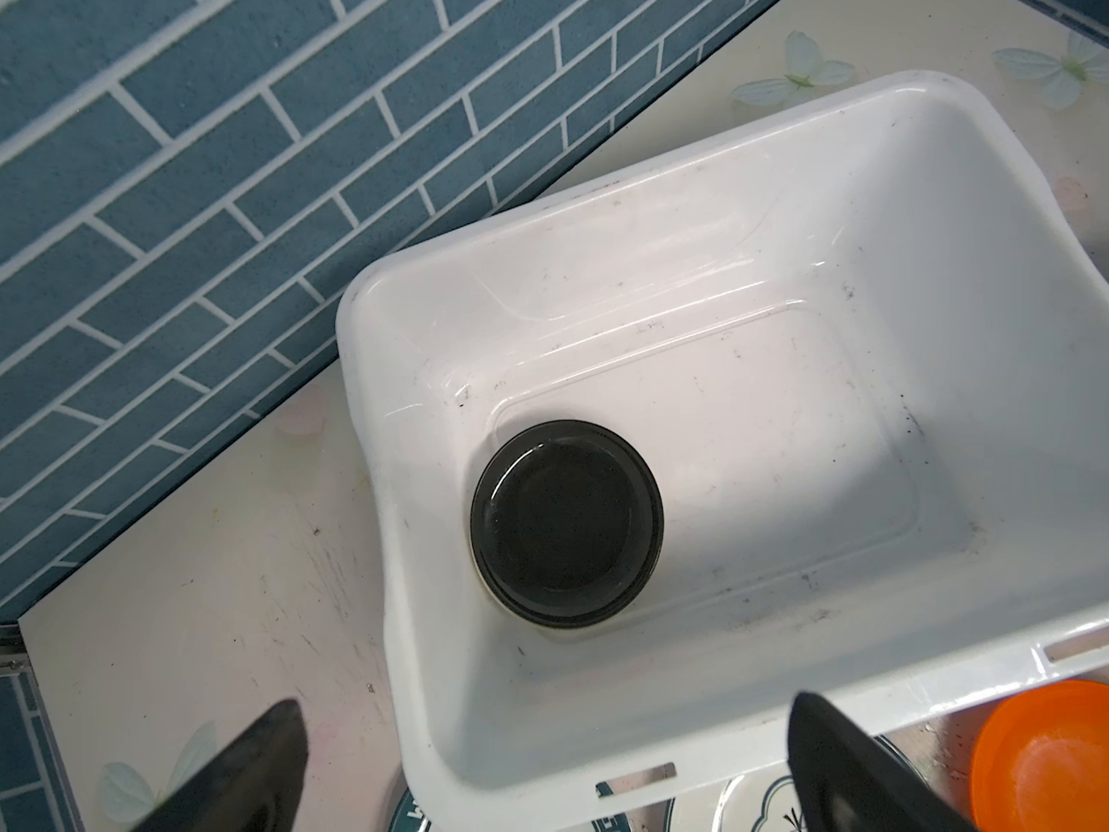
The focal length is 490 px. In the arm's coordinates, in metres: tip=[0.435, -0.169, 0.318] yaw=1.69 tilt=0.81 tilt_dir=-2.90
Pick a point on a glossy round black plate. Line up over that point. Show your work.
Glossy round black plate: at (565, 510)
Spot straight below the gripper: (591, 644)
Offset right in the picture ≈ -0.016 m
Offset up in the picture ≈ 0.094 m
Picture right, in the arm's axes = (cos(yaw), sin(yaw)) = (cos(1.69), sin(1.69)) = (-0.119, 0.993)
Picture up, in the arm's axes = (-sin(yaw), cos(yaw)) = (-0.993, -0.119)
Move = offset right × picture right + offset up × picture up = -0.016 × (-0.119, 0.993) + 0.094 × (-0.993, -0.119) = (-0.091, -0.027) m
Goal = tip + move = (0.435, -0.169) + (-0.091, -0.027) = (0.344, -0.196) m
Length of the move = √((-0.091)² + (-0.027)²) = 0.095 m
Lined up to begin with (within 0.02 m)? 0.095 ≥ 0.02, so no
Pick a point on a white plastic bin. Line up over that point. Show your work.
White plastic bin: at (950, 471)
Spot straight below the gripper: (591, 644)
Offset right in the picture ≈ 0.276 m
Offset up in the picture ≈ 0.113 m
Picture right, in the arm's axes = (cos(yaw), sin(yaw)) = (cos(1.69), sin(1.69)) = (-0.119, 0.993)
Picture up, in the arm's axes = (-sin(yaw), cos(yaw)) = (-0.993, -0.119)
Move = offset right × picture right + offset up × picture up = 0.276 × (-0.119, 0.993) + 0.113 × (-0.993, -0.119) = (-0.145, 0.261) m
Goal = tip + move = (0.435, -0.169) + (-0.145, 0.261) = (0.290, 0.092) m
Length of the move = √((-0.145)² + 0.261²) = 0.299 m
Lined up to begin with (within 0.02 m)? 0.299 ≥ 0.02, so no
